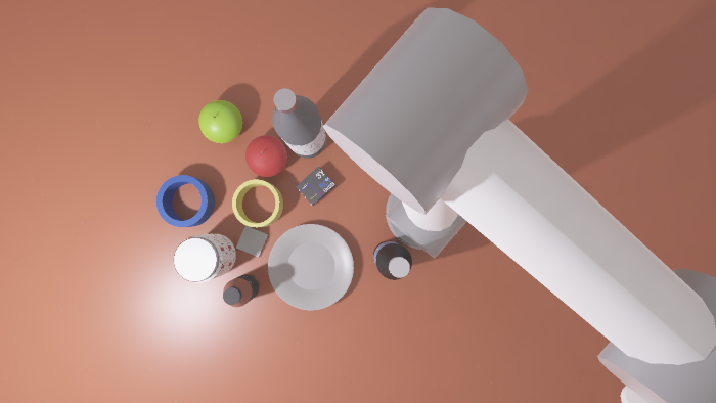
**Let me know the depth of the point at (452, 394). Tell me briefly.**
About 35 inches from the camera.

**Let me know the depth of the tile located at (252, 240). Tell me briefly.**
About 35 inches from the camera.

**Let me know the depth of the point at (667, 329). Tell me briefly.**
About 16 inches from the camera.

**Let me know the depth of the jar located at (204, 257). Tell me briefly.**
About 31 inches from the camera.

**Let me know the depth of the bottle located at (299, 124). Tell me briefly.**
About 27 inches from the camera.

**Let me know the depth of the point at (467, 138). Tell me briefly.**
About 13 inches from the camera.

